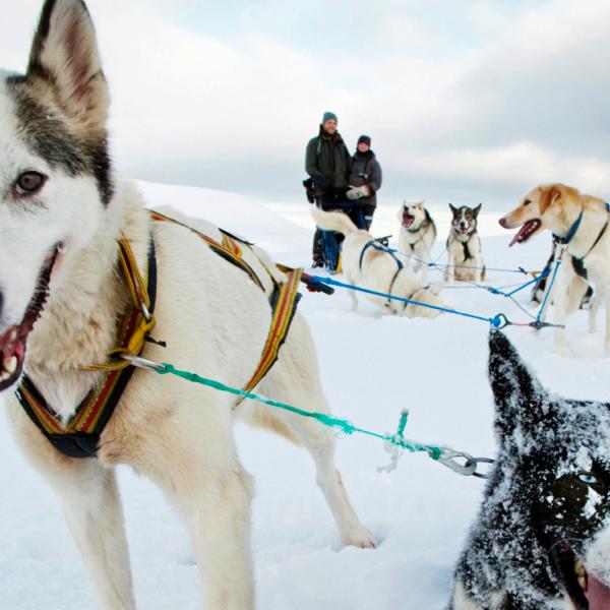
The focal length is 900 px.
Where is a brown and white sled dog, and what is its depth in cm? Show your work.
Pixel: (576, 243)
Opposite edges: (550, 184), (607, 353)
Apparent size = sqrt((607 - 550)^2 + (353 - 184)^2) = 178 px
Real size ≈ 65.0 cm
Distance = focal length * real size / apparent size = 900 * 65.0 / 178 = 328.7 cm
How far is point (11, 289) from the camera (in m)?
1.31
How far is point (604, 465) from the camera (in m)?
1.38
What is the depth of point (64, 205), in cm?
137.9
